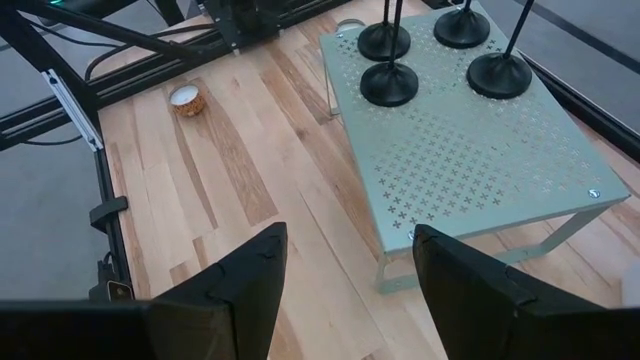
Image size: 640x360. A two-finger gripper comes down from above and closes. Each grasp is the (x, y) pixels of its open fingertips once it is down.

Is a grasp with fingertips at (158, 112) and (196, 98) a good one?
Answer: No

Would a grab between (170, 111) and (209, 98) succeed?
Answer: Yes

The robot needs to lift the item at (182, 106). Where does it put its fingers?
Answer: [[170, 115], [207, 94]]

